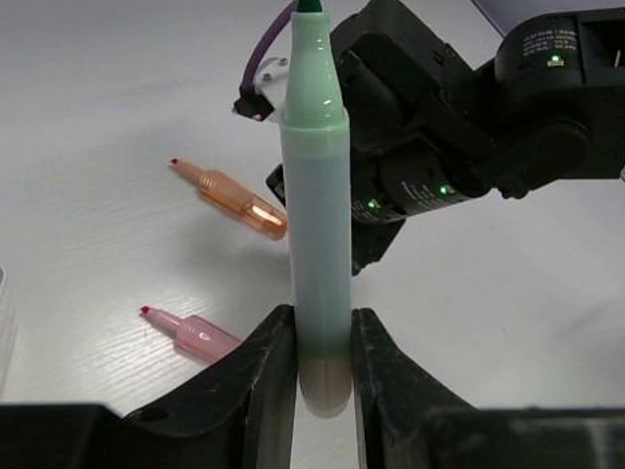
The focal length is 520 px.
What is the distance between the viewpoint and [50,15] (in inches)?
20.42

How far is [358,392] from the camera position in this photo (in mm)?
84

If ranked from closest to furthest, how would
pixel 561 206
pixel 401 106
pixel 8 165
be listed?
pixel 401 106 < pixel 8 165 < pixel 561 206

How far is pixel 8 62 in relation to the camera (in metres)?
0.475

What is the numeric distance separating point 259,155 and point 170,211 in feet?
0.365

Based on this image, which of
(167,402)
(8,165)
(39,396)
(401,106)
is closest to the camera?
(167,402)

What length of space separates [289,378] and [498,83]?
8.96 inches

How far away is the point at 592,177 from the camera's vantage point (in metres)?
0.267

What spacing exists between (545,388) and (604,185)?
0.356 m

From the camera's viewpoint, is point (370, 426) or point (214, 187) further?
point (214, 187)

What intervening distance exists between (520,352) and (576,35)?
0.338 meters

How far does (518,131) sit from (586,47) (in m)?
0.051

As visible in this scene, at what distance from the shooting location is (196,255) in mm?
438

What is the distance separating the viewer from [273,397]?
0.083 metres

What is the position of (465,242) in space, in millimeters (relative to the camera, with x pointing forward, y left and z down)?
(553, -165, 9)

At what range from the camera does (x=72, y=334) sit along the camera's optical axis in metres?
0.373

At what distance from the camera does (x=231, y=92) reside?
0.547 m

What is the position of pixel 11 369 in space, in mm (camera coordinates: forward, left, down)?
(349, 197, 89)

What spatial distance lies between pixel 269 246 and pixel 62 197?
0.169m

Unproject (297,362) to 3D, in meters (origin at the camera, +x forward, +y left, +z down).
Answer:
(0.100, 0.003, 0.025)

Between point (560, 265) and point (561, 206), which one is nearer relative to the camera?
point (560, 265)

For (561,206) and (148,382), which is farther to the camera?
(561,206)

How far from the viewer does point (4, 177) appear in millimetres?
419
